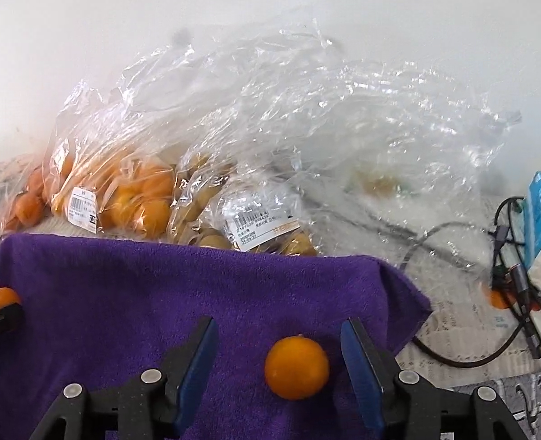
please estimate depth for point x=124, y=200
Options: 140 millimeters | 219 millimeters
219 millimeters
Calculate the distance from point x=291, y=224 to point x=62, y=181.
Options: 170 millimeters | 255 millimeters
255 millimeters
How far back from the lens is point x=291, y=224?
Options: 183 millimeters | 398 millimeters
183 millimeters
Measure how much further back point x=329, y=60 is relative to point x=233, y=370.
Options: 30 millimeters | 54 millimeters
54 millimeters
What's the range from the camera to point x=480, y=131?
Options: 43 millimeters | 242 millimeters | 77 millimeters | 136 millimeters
136 millimeters
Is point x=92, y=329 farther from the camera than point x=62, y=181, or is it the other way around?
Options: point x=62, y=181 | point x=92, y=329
point x=62, y=181
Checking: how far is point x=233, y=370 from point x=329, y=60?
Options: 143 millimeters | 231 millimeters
231 millimeters
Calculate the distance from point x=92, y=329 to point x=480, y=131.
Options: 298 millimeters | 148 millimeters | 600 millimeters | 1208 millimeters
298 millimeters
